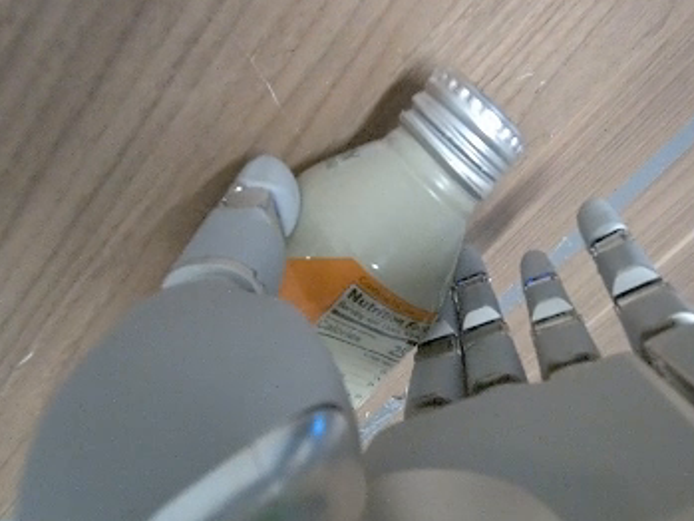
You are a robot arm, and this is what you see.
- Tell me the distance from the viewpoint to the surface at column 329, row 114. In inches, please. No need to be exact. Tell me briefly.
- The surface at column 329, row 114 has a depth from the camera of 6in.
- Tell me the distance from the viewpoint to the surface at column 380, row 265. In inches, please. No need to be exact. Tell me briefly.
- The surface at column 380, row 265 has a depth from the camera of 5in.
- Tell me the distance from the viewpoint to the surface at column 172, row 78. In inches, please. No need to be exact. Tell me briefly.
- The surface at column 172, row 78 has a depth from the camera of 6in.
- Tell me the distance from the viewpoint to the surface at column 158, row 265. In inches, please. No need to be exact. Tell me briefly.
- The surface at column 158, row 265 has a depth from the camera of 7in.
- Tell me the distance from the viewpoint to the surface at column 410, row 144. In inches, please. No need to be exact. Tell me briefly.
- The surface at column 410, row 144 has a depth from the camera of 5in.
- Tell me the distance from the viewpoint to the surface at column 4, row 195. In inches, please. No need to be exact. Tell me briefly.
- The surface at column 4, row 195 has a depth from the camera of 6in.
